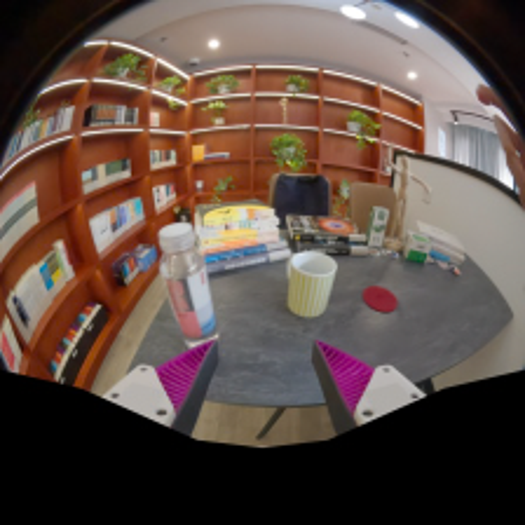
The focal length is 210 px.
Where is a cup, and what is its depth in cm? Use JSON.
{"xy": [310, 275], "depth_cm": 31.3}
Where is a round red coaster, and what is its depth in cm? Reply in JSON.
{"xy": [380, 298], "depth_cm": 38.8}
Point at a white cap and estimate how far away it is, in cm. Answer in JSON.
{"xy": [179, 235], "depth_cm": 20.9}
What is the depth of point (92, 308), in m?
1.055
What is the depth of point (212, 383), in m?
0.240
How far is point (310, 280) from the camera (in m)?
0.316
